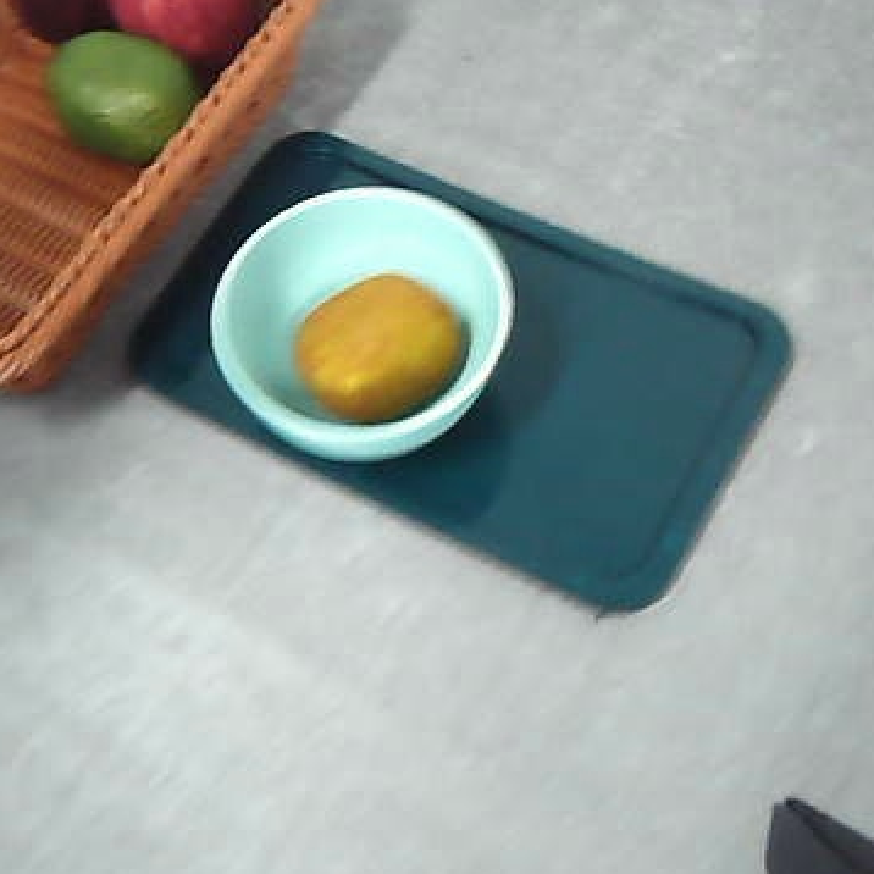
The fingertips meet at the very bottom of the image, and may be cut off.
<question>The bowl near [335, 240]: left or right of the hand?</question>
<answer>Left</answer>
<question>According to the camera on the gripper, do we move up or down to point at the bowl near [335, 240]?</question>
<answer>Up</answer>
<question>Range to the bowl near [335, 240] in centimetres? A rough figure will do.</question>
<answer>48 cm</answer>
